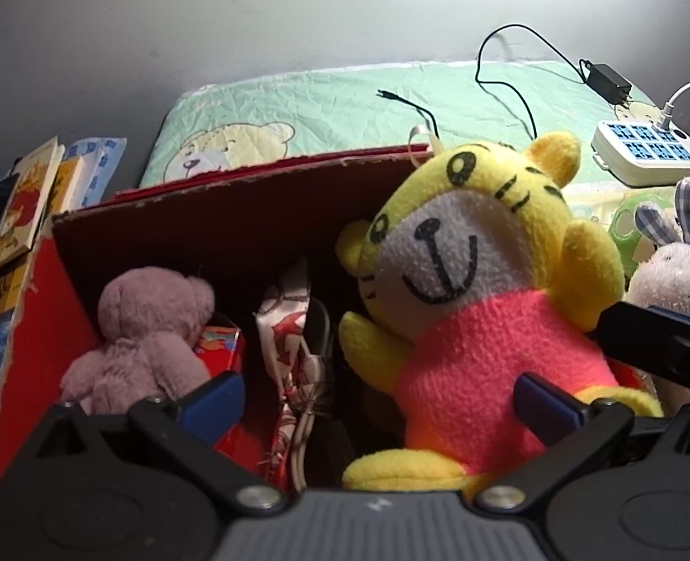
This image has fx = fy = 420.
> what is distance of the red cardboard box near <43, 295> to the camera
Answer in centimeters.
19.4 cm
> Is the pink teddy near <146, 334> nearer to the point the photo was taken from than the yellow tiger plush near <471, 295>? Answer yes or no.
no
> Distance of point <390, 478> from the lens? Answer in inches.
5.5 in
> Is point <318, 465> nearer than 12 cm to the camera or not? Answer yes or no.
no
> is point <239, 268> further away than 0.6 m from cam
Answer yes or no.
no
